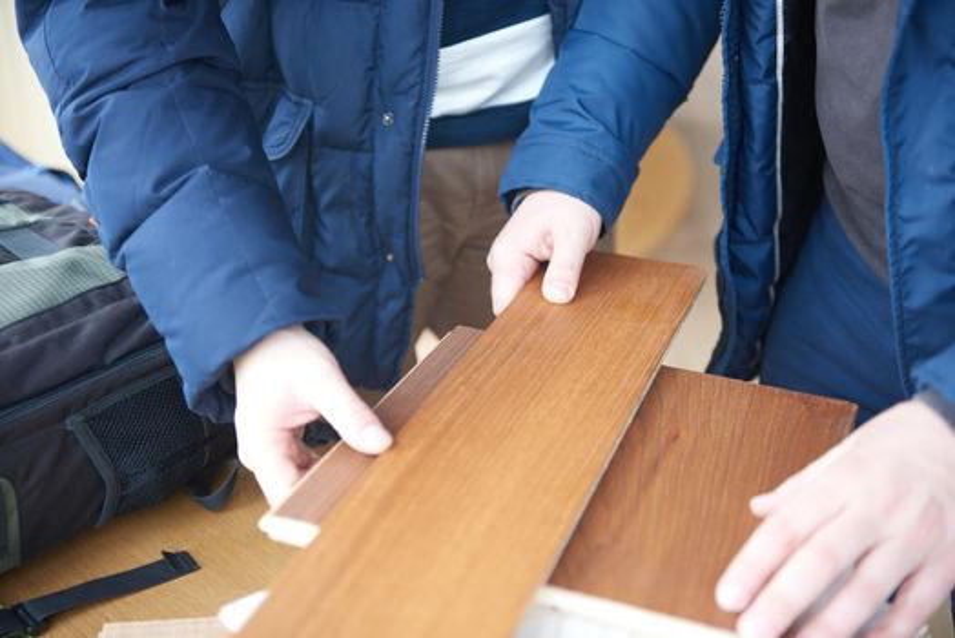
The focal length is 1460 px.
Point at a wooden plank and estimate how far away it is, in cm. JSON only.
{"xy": [693, 489], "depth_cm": 96.6}
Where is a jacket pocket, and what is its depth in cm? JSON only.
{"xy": [287, 150], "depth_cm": 128.9}
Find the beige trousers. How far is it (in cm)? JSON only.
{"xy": [458, 237], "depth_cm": 148.7}
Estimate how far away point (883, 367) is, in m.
1.210
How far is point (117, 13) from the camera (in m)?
1.112
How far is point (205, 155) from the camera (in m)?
1.087
